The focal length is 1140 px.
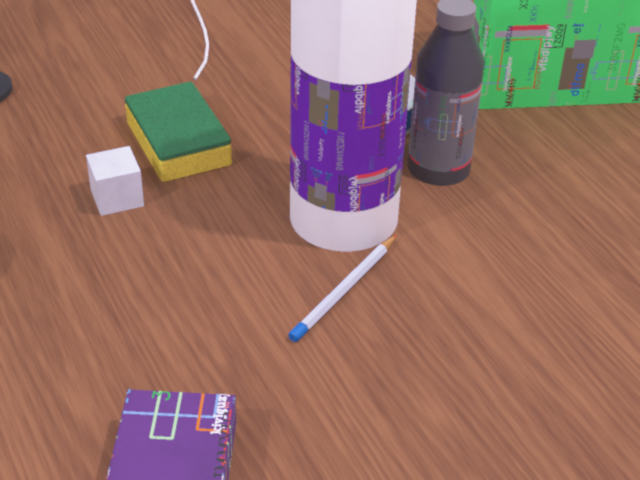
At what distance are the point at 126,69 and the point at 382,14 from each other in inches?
15.63

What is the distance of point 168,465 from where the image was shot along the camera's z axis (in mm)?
700

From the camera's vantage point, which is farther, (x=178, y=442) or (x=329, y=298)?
(x=329, y=298)

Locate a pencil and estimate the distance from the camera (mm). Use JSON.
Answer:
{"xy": [339, 291], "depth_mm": 851}

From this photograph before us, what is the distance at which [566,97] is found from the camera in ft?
3.456

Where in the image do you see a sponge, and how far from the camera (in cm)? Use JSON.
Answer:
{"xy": [178, 131], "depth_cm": 96.8}

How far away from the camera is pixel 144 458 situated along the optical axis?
0.703m

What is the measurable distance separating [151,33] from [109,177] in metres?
0.285

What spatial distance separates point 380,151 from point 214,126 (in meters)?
0.190

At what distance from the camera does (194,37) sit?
1139 mm

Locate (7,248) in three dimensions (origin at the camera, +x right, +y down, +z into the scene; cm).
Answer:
(-24.4, 0.7, 89.3)

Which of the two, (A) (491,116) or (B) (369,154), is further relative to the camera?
(A) (491,116)

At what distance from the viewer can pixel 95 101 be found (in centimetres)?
105.0

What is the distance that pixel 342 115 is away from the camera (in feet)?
2.674

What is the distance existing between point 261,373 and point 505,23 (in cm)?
39.9

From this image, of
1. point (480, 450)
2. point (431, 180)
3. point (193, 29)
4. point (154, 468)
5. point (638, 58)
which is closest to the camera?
point (154, 468)

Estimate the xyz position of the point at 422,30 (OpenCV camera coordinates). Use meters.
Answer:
(0.104, -0.212, 1.159)

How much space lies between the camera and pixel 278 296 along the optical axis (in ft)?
2.815

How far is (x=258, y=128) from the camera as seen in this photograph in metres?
1.023
